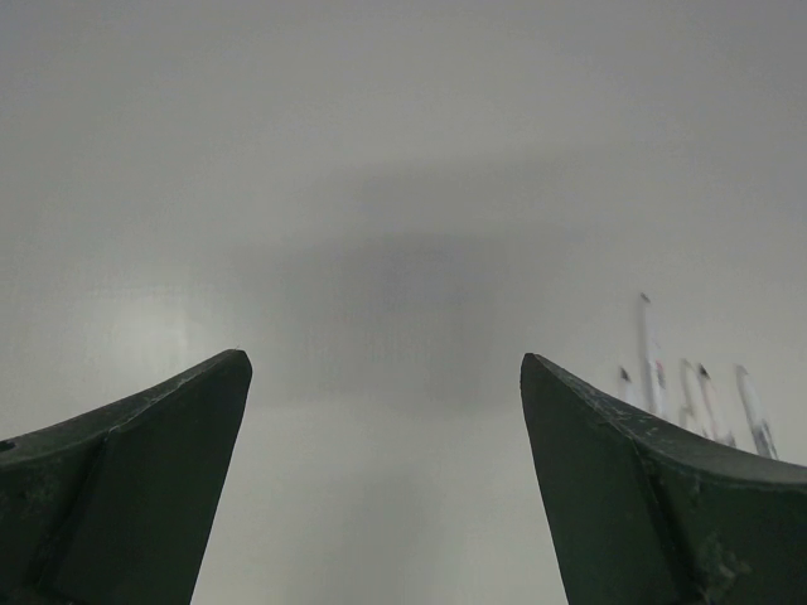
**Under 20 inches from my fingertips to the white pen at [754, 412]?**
yes

